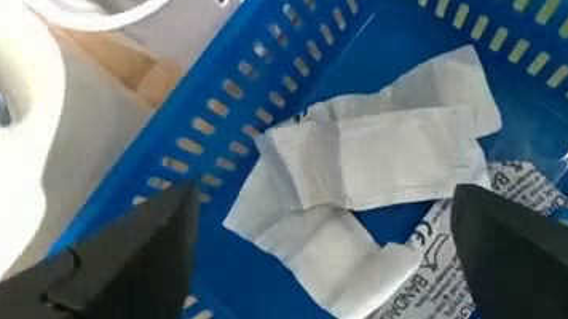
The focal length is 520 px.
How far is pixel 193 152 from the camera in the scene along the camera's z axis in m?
0.155

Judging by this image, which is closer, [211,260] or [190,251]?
[190,251]

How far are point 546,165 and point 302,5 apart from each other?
0.305ft

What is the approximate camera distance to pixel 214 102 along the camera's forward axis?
0.484 feet

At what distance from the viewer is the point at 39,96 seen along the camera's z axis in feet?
0.666

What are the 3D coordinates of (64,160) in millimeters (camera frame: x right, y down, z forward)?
(-53, 0, 124)

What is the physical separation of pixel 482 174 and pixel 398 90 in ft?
0.123

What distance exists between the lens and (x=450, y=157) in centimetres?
15.2

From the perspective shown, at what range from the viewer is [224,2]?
5.19 inches

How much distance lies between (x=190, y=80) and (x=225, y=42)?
0.045 feet

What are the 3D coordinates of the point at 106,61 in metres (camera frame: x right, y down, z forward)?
(-0.071, -0.039, 0.204)

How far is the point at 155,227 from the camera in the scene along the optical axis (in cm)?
8.3

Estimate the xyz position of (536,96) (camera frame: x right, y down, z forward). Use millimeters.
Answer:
(83, -21, 168)

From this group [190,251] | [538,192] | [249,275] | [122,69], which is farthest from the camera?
[122,69]

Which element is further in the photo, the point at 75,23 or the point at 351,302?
the point at 351,302

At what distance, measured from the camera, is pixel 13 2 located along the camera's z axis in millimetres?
213

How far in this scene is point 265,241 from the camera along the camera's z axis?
172 millimetres

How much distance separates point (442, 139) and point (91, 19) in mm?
102

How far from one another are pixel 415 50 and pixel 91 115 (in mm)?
111

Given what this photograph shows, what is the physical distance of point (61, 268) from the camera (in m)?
0.069

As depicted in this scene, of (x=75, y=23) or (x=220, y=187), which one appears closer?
(x=75, y=23)

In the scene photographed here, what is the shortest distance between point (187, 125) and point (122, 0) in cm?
7.9

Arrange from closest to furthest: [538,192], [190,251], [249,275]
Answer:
[190,251] → [538,192] → [249,275]
